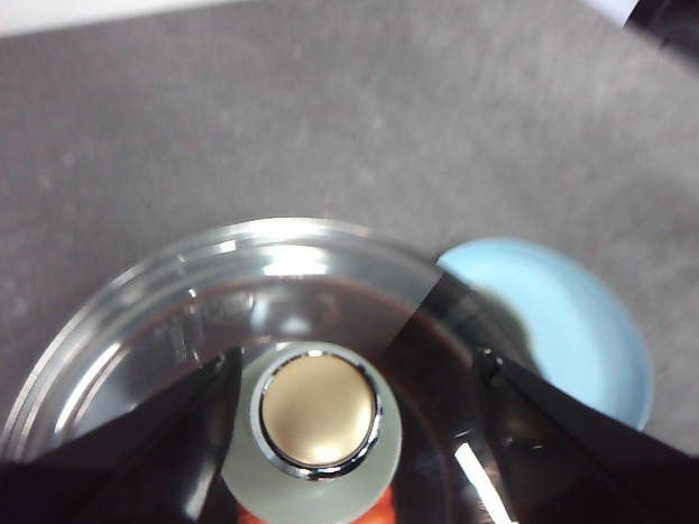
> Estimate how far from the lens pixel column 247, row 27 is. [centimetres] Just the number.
64.1
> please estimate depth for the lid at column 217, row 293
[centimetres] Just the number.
27.7
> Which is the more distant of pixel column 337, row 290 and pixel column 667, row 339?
pixel column 667, row 339
